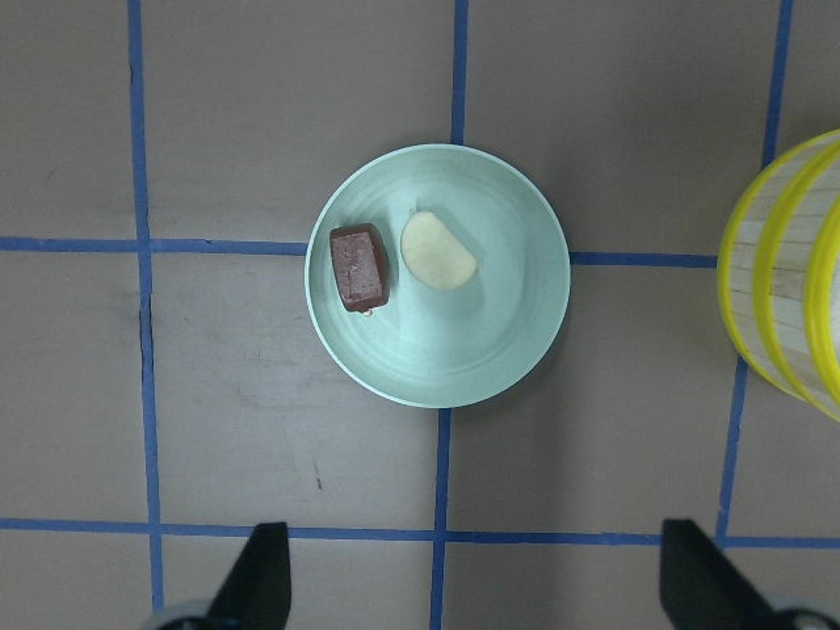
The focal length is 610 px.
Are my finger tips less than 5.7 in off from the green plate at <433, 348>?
No
